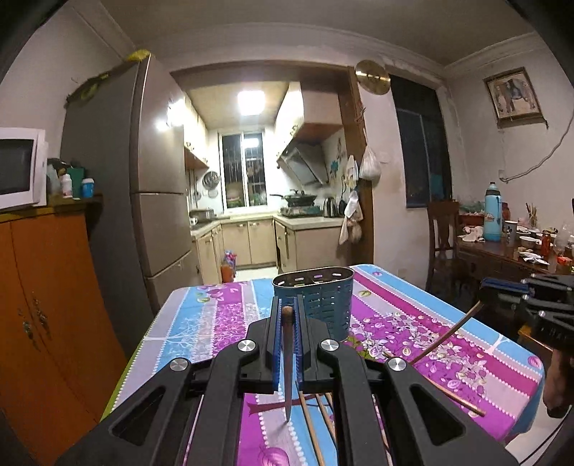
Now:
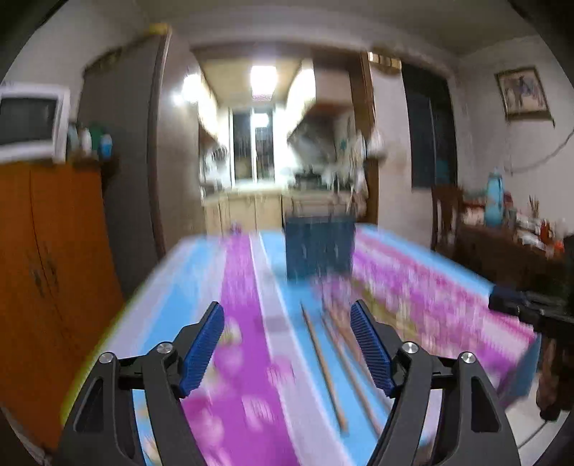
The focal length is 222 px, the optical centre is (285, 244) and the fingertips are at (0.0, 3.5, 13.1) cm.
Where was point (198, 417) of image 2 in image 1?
out of view
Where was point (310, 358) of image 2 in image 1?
[307, 450]
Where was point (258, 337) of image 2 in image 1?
[253, 419]
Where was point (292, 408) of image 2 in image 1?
out of view
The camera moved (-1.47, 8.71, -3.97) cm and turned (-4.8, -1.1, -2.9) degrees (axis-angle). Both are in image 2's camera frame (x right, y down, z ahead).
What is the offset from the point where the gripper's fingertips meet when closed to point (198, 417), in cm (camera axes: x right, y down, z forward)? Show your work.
Match in image 1: out of view, so can't triangulate
Depth by eye ≈ 15.8 cm
Right of the camera ≈ -8.8 cm
Down from the camera ≈ 17.4 cm
From the fingertips = (right, down, depth) - fingertips = (-8.8, 17.4, 15.8) - (0.0, 3.5, 13.1) = (-8.8, 13.9, 2.7) cm
If I closed now, would that point be between the fingertips? no
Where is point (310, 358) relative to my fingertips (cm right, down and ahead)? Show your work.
Match in image 1: (307, 450)
Lens distortion: too large to triangulate
Depth by eye ≈ 24.7 cm
Right of the camera ≈ 3.1 cm
Down from the camera ≈ 14.2 cm
From the fingertips = (right, down, depth) - fingertips = (3.1, 14.2, 24.7) - (0.0, 3.5, 13.1) = (3.1, 10.7, 11.6) cm
If I closed now, would that point be between the fingertips? no
